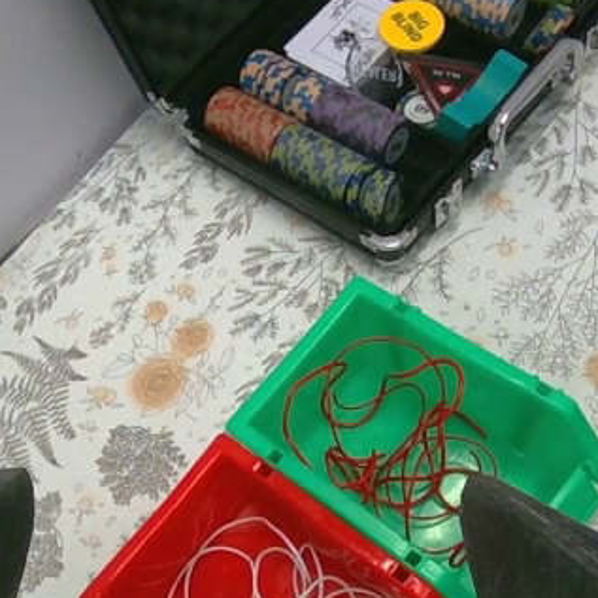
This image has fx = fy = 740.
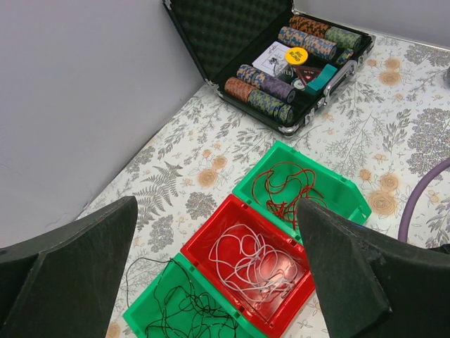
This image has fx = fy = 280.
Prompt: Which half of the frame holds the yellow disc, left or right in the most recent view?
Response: Right.

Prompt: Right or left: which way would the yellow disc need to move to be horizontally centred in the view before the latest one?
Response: Left.

